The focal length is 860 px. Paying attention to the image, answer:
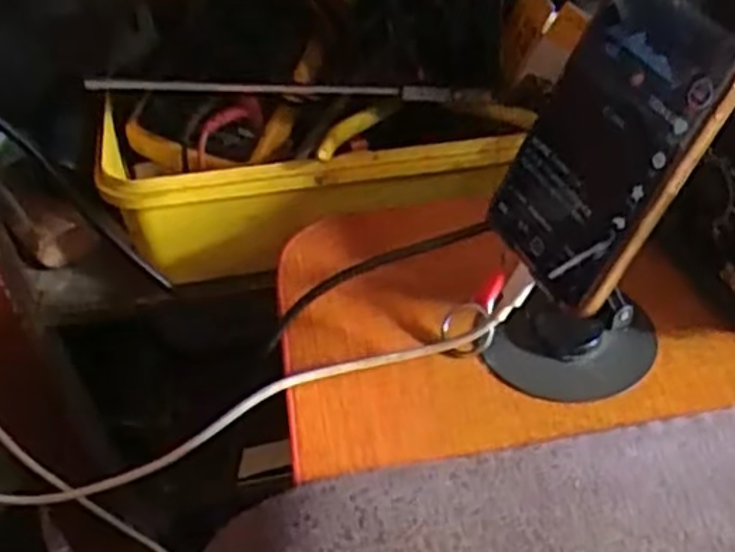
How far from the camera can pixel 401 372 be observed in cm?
38.3

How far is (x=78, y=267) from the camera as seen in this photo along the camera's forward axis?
0.540 meters

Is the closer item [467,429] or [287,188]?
[467,429]

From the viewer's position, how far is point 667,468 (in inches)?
12.81

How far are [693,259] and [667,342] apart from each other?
0.046m

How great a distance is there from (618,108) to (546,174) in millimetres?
42

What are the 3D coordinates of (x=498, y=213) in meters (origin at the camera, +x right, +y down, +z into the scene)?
(0.057, -0.026, 0.370)

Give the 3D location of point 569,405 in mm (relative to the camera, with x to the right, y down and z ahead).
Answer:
(87, 56, 361)

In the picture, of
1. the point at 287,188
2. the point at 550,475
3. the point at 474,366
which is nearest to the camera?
the point at 550,475

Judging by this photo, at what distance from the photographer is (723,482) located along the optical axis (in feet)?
1.042

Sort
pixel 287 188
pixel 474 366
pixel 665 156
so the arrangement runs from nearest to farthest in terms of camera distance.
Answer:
pixel 665 156 < pixel 474 366 < pixel 287 188

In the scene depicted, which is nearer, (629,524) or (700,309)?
(629,524)

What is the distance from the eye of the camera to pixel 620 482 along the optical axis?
12.73 inches

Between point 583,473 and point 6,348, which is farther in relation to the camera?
point 6,348

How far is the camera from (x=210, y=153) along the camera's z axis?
522mm

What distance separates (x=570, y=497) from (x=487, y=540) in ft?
0.127

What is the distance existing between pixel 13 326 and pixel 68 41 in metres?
0.191

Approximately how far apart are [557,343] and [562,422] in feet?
0.146

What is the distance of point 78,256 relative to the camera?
0.537 meters

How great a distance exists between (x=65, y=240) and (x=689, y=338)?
0.355m

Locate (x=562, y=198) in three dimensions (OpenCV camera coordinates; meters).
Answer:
(0.077, -0.031, 0.340)

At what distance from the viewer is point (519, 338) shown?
39.5 cm

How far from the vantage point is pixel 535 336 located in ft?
1.285
